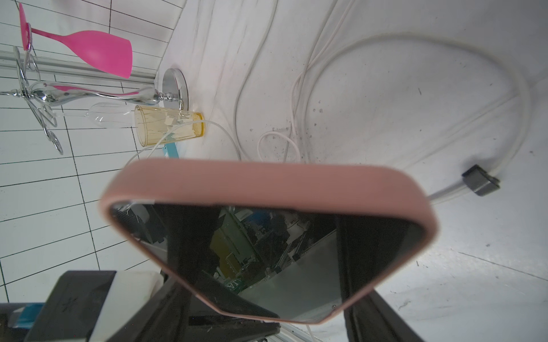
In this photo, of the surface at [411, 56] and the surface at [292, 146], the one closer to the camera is the surface at [411, 56].
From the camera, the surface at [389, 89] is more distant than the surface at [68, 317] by eleven centimetres.
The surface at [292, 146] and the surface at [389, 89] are fourteen centimetres apart.
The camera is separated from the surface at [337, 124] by twenty-four centimetres.
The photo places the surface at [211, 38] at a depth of forty-one centimetres.
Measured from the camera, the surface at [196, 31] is forty-five centimetres away.
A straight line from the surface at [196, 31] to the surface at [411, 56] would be forty-five centimetres long.
